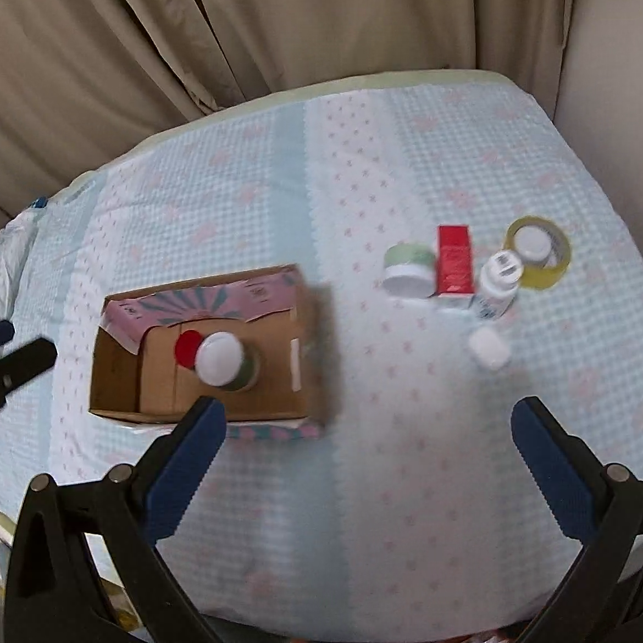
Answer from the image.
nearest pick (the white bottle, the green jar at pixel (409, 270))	white bottle
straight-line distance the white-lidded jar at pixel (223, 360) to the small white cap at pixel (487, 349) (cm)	31.3
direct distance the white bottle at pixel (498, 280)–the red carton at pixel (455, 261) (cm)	8.8
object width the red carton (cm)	4.4
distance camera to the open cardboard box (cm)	38.9
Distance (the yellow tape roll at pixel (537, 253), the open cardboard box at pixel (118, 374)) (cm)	60.4
